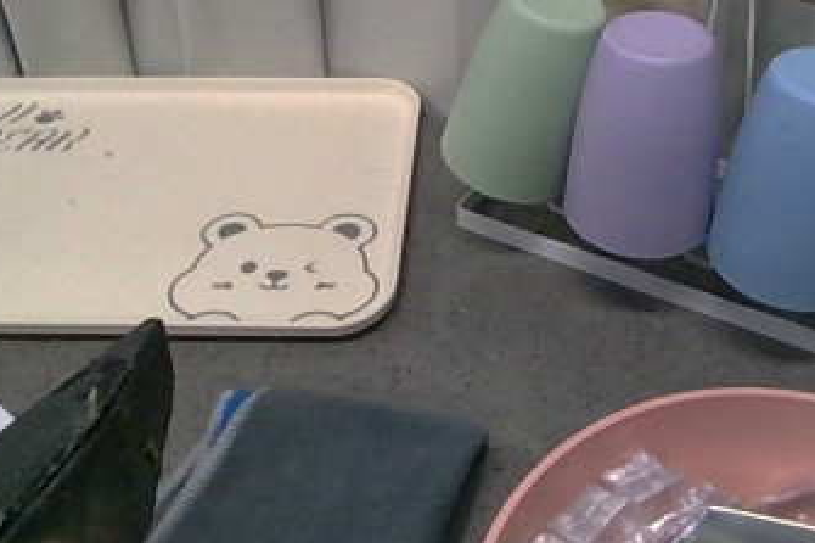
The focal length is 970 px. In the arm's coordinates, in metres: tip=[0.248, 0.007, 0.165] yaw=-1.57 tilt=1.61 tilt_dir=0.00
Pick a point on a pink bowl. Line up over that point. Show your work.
Pink bowl: pixel (740, 422)
Spot straight below the gripper: below the picture
Offset right in the picture ≈ 0.082 m
Offset up in the picture ≈ 0.179 m
Picture right, in the arm's axes = (cos(yaw), sin(yaw)) = (cos(-1.57), sin(-1.57)) = (0.001, -1.000)
Picture up, in the arm's axes = (-sin(yaw), cos(yaw)) = (1.000, 0.001)
Move = offset right · picture right + offset up · picture up = 0.082 · (0.001, -1.000) + 0.179 · (1.000, 0.001) = (0.179, -0.082) m
Target = tip + move = (0.248, 0.007) + (0.179, -0.082) = (0.427, -0.075) m
Length of the move = √(0.179² + (-0.082)²) = 0.197 m
Lined up already (within 0.02 m)? 0.197 ≥ 0.02, so no
